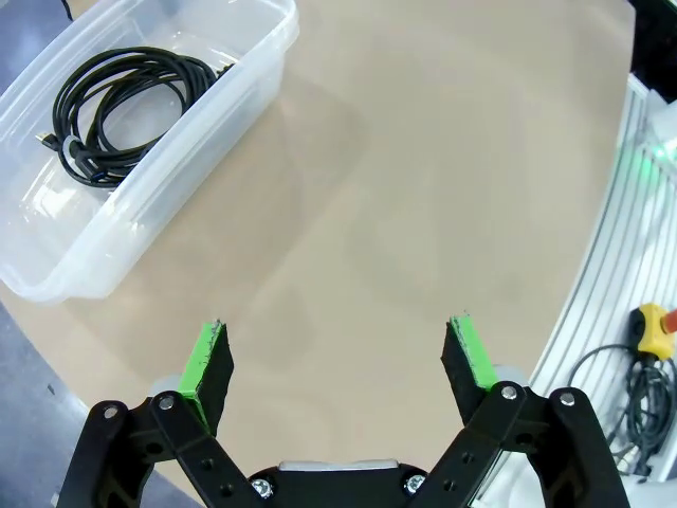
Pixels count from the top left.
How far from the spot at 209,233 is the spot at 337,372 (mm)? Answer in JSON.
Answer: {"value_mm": 171}
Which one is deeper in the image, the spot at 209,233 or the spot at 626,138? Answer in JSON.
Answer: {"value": "spot at 626,138"}
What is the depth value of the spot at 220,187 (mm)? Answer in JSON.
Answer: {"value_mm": 354}
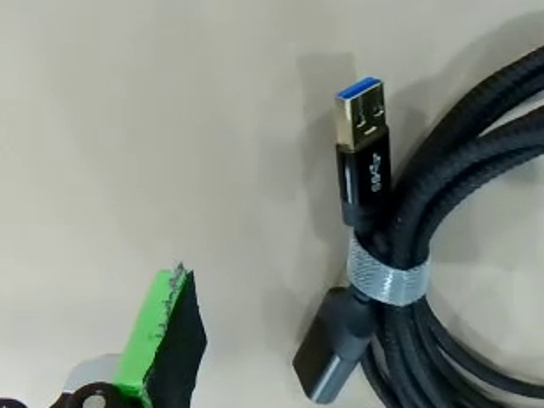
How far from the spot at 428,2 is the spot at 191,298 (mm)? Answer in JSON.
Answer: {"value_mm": 86}
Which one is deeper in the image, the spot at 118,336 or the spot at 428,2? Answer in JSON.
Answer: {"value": "spot at 118,336"}
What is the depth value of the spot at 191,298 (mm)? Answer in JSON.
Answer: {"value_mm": 142}
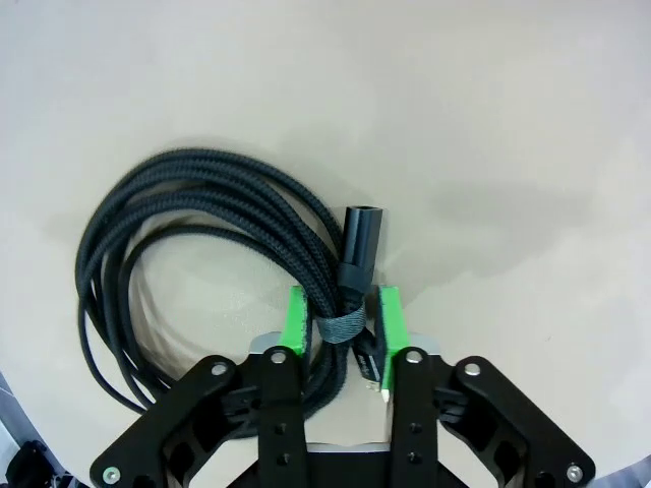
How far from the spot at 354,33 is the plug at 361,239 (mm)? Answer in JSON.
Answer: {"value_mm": 75}
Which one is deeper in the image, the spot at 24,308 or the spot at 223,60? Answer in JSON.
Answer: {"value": "spot at 24,308"}
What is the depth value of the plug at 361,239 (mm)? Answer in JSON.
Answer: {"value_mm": 126}
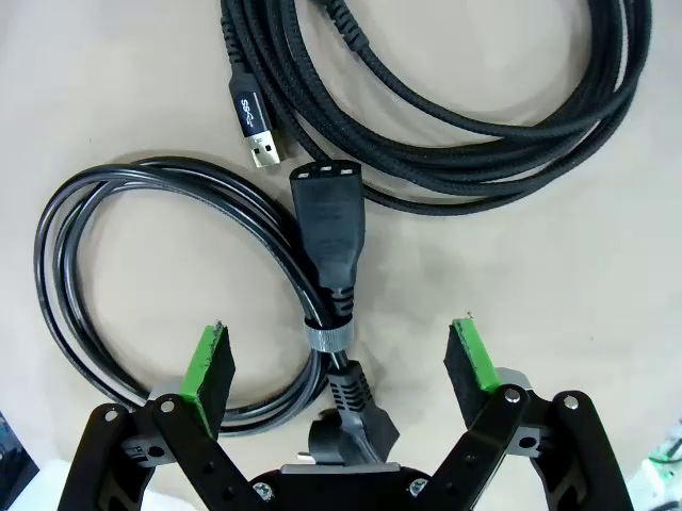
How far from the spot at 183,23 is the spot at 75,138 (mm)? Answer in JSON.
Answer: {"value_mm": 71}
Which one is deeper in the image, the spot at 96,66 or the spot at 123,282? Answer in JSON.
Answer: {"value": "spot at 123,282"}
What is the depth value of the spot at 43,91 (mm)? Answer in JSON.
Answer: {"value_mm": 126}
